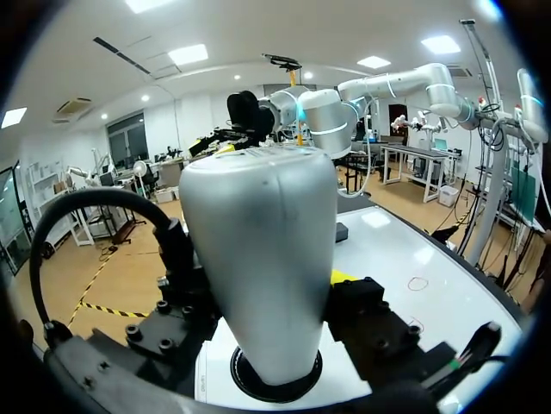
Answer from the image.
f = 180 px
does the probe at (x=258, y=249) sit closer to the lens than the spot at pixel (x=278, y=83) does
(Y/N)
Y
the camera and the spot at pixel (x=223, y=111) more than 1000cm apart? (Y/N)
N
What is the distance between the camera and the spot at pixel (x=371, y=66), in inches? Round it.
About 116in from the camera.
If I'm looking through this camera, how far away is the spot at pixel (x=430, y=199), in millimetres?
2198mm, roughly.
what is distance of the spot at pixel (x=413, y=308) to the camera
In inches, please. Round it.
8in from the camera.
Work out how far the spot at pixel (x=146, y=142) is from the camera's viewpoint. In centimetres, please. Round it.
The camera is 415cm from the spot at pixel (x=146, y=142).
